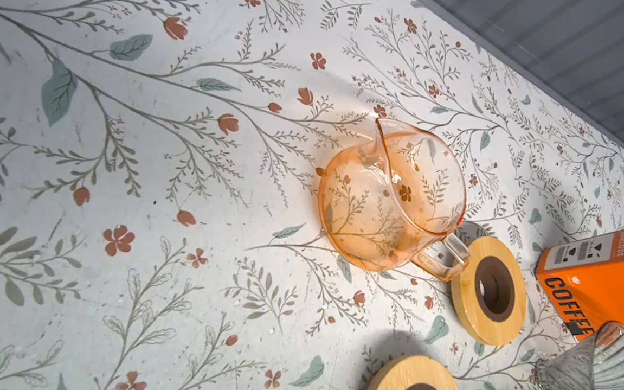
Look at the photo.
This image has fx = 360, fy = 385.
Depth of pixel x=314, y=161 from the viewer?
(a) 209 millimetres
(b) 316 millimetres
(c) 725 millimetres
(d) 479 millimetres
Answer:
(b) 316 millimetres
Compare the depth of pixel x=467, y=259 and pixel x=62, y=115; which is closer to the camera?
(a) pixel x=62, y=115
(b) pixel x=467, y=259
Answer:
(a) pixel x=62, y=115
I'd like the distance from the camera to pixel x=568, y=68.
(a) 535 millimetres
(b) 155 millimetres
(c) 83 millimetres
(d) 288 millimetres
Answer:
(a) 535 millimetres
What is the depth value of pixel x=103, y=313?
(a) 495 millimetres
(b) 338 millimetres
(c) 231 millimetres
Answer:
(c) 231 millimetres
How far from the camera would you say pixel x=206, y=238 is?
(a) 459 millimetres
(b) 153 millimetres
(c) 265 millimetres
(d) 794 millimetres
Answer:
(c) 265 millimetres
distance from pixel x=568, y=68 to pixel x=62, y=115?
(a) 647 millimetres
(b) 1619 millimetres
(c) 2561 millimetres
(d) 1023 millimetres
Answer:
(a) 647 millimetres
